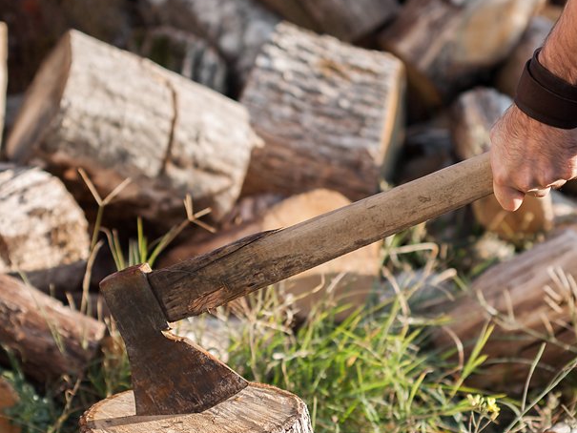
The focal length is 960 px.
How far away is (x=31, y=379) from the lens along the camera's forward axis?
9.66ft

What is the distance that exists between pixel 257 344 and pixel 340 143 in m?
1.24

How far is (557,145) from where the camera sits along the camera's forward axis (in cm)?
170

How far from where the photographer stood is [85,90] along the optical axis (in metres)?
3.36

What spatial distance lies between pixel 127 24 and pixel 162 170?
1414 mm

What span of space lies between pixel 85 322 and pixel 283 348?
0.62 meters

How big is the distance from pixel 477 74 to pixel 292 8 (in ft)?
3.07

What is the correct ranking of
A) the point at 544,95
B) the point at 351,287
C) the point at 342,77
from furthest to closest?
the point at 342,77 > the point at 351,287 > the point at 544,95

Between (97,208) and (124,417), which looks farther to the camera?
(97,208)

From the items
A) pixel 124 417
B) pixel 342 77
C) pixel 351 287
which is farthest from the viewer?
pixel 342 77

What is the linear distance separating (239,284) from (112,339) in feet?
3.19

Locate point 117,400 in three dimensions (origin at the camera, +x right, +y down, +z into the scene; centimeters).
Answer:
(-37, 40, 212)

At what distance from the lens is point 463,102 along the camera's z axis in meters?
4.19

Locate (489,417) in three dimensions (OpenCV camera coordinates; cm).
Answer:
(49, 49, 230)

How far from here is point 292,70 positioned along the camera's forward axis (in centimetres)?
389

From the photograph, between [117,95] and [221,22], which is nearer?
[117,95]

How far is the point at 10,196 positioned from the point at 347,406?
1355 millimetres

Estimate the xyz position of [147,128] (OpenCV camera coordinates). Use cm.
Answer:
(-49, -31, 343)

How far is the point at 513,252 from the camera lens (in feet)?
12.3

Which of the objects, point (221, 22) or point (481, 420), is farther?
point (221, 22)

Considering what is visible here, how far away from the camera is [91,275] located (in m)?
3.52

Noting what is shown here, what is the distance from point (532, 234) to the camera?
12.3ft

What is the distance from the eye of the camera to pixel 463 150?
407 centimetres
